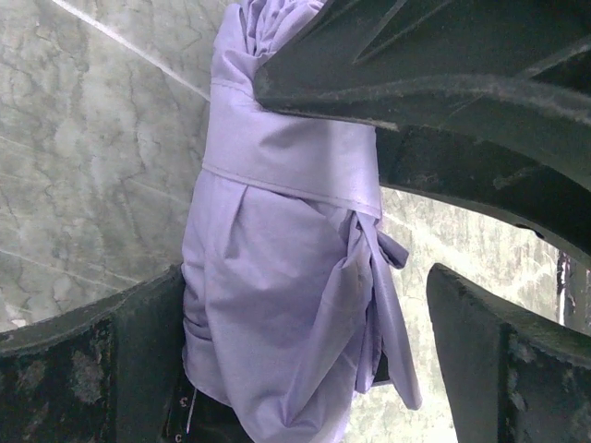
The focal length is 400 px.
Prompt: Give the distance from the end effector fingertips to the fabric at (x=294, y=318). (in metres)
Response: About 0.03 meters.

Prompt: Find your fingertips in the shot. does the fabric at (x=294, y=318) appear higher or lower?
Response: Lower.

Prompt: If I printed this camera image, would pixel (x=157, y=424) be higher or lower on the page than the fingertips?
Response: Lower.

